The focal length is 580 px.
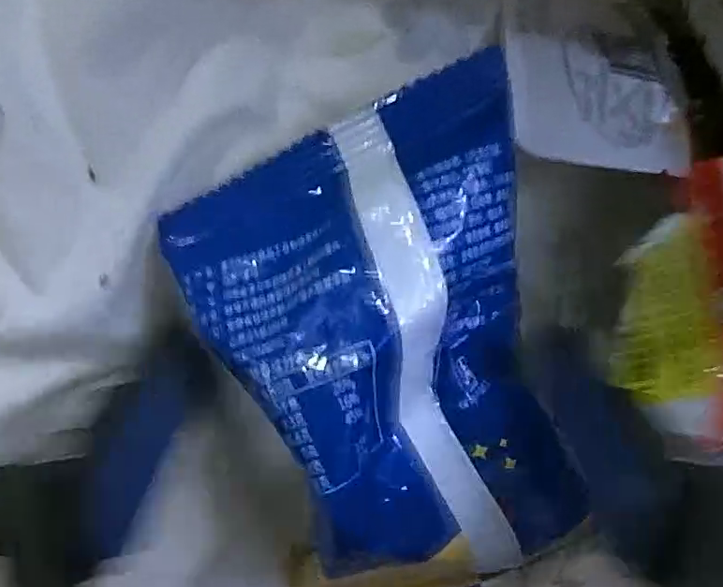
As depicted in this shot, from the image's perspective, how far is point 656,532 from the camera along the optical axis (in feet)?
0.238

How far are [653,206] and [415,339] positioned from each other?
0.087 meters

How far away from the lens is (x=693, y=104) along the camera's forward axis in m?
0.117

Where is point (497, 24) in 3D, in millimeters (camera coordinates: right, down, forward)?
(32, -62, 122)

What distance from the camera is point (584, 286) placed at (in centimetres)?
13.6

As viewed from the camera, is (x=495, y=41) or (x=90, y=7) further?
(x=495, y=41)

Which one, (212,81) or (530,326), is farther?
(530,326)

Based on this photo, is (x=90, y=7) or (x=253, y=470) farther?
(x=253, y=470)

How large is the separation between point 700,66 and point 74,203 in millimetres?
152

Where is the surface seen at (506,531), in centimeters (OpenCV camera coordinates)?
(2.7, 4.7, 10.3)

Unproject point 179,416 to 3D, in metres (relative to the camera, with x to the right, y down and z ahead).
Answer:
(-0.037, 0.026, 0.114)

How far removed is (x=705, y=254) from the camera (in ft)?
0.281

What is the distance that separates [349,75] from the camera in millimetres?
116

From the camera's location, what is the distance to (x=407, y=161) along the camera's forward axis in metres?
0.097

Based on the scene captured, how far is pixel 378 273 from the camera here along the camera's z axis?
3.67 inches

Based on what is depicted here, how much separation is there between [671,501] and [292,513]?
82mm

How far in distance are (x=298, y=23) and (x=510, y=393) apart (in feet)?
0.285

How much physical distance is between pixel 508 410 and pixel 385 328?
3.2 centimetres

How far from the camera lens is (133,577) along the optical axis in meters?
0.118

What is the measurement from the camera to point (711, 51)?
0.116 meters
